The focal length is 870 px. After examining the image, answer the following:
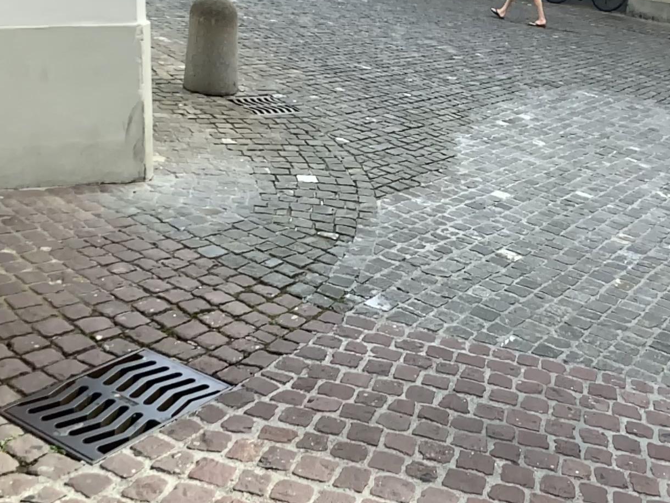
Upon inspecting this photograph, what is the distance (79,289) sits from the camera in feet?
10.7

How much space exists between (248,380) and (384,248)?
141 centimetres

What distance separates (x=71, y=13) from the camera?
12.9 feet

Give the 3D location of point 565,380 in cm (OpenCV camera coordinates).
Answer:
(81, 45, 301)

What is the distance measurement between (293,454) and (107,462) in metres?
0.48

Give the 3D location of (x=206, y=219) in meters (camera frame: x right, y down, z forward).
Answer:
(-0.59, -0.15, 4.07)

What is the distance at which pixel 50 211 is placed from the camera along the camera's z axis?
12.8ft

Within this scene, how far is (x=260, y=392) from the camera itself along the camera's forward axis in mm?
2708

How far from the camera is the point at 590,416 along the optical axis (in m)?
2.79

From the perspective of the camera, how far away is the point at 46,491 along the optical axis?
218 centimetres

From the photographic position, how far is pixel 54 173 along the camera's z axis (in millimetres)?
4147

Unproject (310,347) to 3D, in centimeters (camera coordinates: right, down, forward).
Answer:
(-9, 33, 304)

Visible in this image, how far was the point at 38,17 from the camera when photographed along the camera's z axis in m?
3.87

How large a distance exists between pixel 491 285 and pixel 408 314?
56cm

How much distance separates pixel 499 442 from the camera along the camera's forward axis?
8.47 feet
